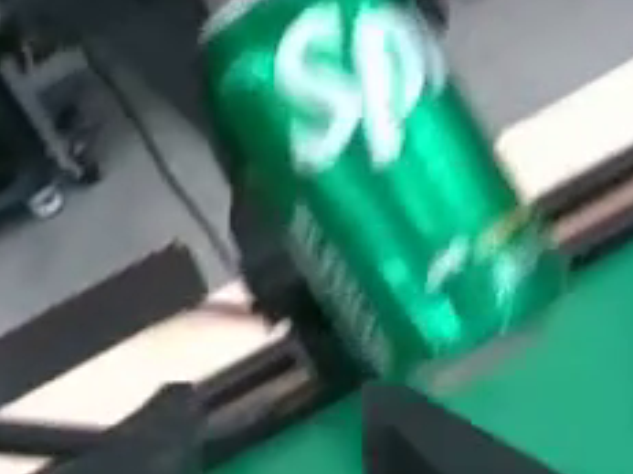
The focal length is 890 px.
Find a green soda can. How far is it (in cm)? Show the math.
Position in the image: (426, 258)
Opposite edges: (289, 228), (466, 104)
Span in pixels = sqrt((466 - 289)**2 + (228 - 104)**2) = 216 px
Physical span ~ 6.2 cm
Distance = focal length * physical span / span in pixels = 890 * 6.2 / 216 = 25.5 cm
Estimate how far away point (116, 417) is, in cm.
74.0
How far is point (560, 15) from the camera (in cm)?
242.3
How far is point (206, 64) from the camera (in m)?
0.26
